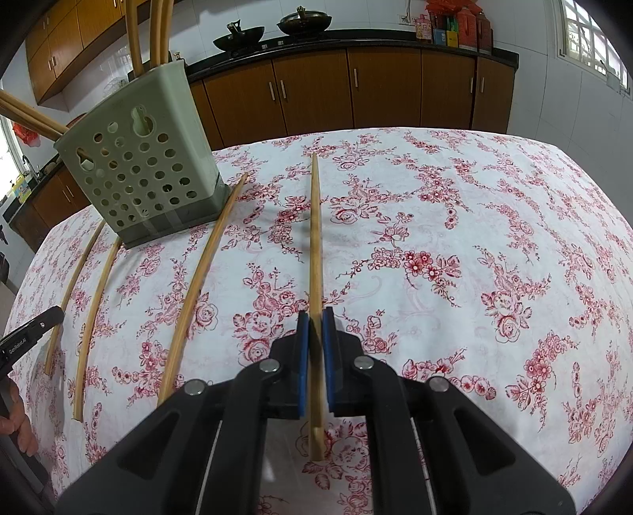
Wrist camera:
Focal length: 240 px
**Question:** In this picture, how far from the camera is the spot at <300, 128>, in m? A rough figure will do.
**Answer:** 1.22 m

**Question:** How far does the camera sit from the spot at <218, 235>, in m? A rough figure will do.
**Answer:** 0.19 m

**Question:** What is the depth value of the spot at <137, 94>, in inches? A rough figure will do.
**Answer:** 4 in

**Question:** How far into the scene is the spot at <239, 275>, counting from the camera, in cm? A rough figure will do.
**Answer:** 16 cm

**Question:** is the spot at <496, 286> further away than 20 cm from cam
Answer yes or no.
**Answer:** no

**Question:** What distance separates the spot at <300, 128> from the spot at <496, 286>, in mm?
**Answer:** 1342 mm

